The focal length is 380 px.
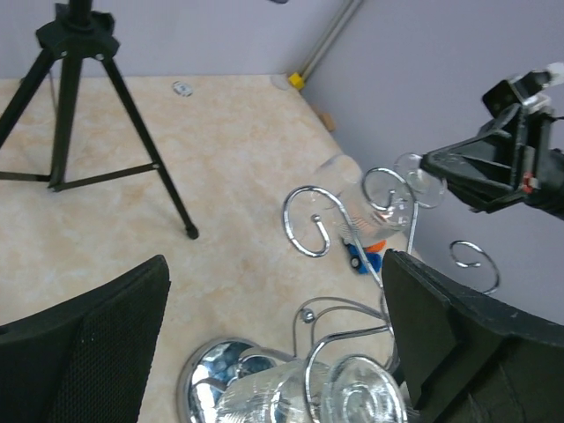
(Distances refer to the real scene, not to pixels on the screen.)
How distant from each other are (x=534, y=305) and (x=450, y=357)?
0.883 m

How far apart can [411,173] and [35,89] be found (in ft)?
1.160

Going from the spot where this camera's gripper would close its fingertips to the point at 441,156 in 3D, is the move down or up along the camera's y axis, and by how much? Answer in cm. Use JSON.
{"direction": "up", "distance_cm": 7.0}

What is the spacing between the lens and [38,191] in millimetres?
515

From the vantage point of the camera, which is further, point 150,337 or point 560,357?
point 150,337

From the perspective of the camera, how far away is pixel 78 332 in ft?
0.256

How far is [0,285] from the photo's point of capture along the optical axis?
1.427 ft

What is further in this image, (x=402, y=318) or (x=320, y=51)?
(x=320, y=51)

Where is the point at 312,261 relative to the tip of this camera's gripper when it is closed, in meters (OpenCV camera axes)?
(0.056, 0.072, 0.552)

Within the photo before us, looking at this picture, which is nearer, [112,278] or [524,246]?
[112,278]

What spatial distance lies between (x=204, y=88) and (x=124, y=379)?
2.577 ft

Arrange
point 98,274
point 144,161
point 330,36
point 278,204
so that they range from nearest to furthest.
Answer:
point 98,274, point 144,161, point 278,204, point 330,36

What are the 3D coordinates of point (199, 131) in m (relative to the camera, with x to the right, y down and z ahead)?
(-0.160, -0.155, 0.738)

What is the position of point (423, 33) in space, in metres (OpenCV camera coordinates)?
(0.305, -0.386, 0.818)

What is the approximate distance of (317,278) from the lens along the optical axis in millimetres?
685

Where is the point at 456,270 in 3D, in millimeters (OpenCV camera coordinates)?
(414, 139, 904)

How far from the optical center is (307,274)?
68.0cm

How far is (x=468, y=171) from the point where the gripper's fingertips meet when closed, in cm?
27.4

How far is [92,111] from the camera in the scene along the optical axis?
2.083ft

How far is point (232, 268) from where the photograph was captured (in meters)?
0.606

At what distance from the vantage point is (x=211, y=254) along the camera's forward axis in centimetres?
60.0

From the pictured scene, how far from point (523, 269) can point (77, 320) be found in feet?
3.005

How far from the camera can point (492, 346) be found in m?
0.075

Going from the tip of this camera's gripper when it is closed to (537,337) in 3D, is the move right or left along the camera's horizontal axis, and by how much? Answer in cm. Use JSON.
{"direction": "right", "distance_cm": 4.5}

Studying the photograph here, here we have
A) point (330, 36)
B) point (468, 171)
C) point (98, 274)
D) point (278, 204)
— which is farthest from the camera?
point (330, 36)

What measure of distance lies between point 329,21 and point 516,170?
28.64 inches

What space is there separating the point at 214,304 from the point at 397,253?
0.456 m
